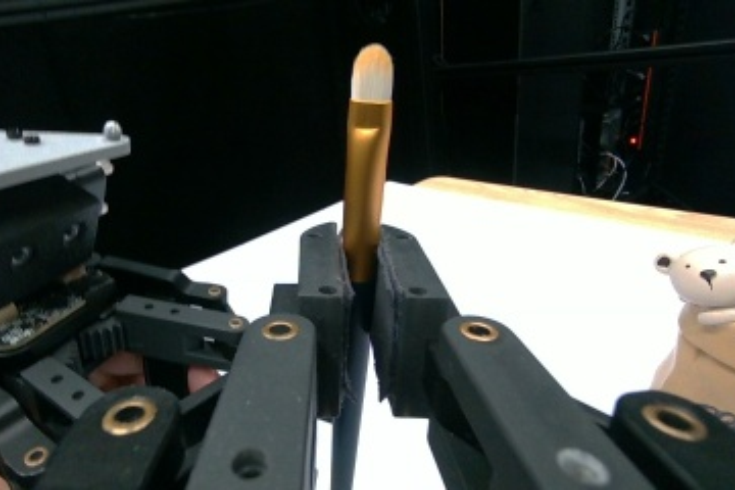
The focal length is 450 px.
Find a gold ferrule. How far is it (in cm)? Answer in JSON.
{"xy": [368, 123], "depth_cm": 8.9}
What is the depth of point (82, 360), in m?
0.161
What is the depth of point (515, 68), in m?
1.189
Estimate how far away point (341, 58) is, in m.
1.342
